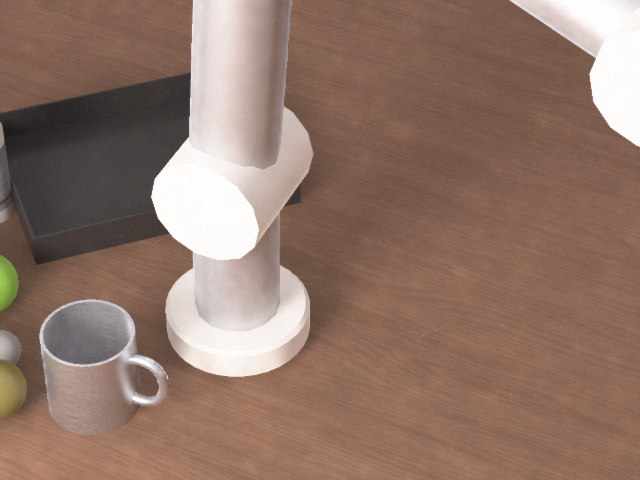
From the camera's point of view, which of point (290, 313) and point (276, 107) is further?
point (290, 313)

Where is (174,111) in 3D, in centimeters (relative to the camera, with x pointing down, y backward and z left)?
(-14.4, -206.3, 16.3)

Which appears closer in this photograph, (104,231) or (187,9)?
(104,231)

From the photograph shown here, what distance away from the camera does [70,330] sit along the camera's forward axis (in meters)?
1.724

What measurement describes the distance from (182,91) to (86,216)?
0.222m

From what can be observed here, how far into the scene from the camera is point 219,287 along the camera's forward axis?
172.4cm

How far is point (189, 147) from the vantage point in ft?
5.379

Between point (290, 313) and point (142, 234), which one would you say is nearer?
point (290, 313)

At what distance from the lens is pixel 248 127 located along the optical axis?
5.215 feet

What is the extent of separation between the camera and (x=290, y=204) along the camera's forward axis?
1949 millimetres

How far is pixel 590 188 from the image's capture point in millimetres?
1973

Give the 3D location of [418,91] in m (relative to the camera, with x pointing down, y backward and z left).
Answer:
(-0.170, -2.098, -0.112)

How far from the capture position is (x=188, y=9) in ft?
7.268

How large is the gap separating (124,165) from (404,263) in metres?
0.335

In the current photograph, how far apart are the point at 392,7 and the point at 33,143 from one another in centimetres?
48.3

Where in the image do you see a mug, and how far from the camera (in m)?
(96, 385), 1.663 m

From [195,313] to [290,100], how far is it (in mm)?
393

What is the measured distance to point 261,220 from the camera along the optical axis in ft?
5.339
